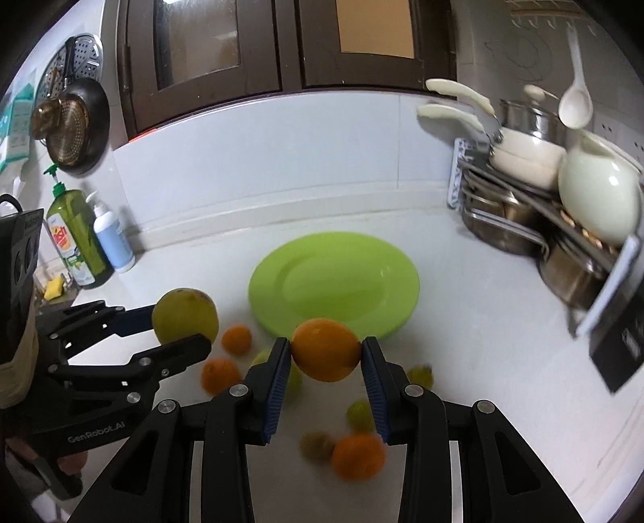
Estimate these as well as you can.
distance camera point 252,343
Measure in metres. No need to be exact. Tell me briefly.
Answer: The depth of point 252,343 is 0.27 m.
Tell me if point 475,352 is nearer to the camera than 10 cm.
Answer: No
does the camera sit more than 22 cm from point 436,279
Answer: Yes
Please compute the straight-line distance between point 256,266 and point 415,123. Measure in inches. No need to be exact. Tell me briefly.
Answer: The distance separating point 256,266 and point 415,123 is roughly 16 in.
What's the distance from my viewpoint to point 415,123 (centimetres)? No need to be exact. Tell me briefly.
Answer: Point 415,123 is at a depth of 40 cm.
